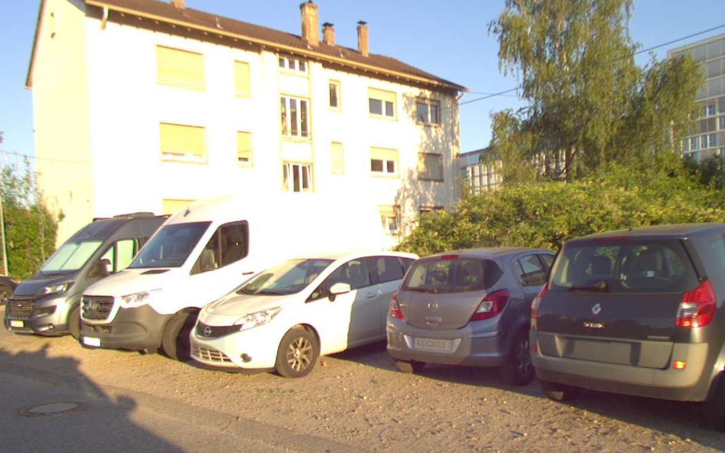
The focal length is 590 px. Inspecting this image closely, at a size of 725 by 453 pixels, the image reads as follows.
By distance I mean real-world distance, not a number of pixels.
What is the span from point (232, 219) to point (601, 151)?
14.9 metres

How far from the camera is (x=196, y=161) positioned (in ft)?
76.0

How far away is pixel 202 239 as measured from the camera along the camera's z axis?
9209 millimetres

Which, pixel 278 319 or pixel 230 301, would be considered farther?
pixel 230 301

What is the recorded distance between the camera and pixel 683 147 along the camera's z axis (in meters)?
19.3

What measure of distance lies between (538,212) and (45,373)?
356 inches

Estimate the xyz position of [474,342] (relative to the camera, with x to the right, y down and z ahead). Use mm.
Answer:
(1161, 1163, 5983)

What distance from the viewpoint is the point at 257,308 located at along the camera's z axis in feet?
23.6

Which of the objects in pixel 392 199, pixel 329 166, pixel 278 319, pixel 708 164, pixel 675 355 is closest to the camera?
pixel 675 355

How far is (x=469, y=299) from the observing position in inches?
241

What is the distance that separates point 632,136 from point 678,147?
213 centimetres

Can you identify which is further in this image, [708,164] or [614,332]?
[708,164]

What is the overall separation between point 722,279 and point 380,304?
358cm

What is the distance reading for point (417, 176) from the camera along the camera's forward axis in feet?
99.0

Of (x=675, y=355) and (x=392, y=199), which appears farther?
(x=392, y=199)

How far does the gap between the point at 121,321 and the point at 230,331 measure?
2.19 meters

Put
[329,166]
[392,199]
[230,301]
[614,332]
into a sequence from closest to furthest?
[614,332] < [230,301] < [329,166] < [392,199]

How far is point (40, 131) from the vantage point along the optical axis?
27.4m

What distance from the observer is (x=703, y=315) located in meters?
4.26

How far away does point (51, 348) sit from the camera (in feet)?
37.3

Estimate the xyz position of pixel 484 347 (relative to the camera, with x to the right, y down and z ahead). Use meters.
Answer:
(1.26, 1.21, 5.94)

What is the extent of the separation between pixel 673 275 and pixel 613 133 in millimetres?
17527

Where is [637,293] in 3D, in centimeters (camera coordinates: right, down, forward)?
(216, 51, 448)
